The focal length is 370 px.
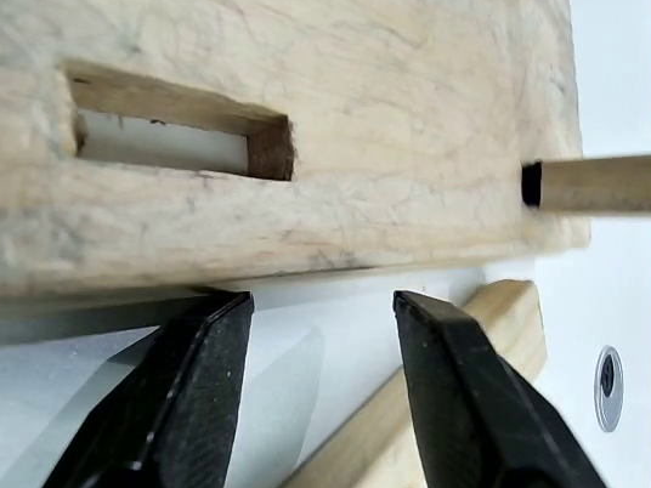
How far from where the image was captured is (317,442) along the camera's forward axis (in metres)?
0.11

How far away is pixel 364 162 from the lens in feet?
0.30

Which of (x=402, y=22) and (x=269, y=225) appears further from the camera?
(x=402, y=22)

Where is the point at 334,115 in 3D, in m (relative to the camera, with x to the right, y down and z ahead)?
(0.002, -0.029, 0.088)

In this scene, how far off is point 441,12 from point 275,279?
3.87 inches

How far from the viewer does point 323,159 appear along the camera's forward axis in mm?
84

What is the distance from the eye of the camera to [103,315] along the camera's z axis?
0.254 feet

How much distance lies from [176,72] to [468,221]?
0.09 m

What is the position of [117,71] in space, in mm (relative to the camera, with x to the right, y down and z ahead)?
(-34, -28, 64)

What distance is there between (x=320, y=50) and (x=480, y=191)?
6.9 cm

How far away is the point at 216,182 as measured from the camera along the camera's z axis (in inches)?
2.70

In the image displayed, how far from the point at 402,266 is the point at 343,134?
0.04m

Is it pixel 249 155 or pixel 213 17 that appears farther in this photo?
pixel 249 155

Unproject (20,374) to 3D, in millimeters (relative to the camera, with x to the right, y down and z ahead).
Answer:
(-58, 25, 68)

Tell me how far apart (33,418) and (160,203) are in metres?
0.05

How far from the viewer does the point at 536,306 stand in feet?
0.54

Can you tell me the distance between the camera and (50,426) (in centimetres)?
7.0

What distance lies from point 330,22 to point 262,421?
99 millimetres

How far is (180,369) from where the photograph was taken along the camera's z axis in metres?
0.06

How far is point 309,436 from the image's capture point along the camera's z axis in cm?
10.2
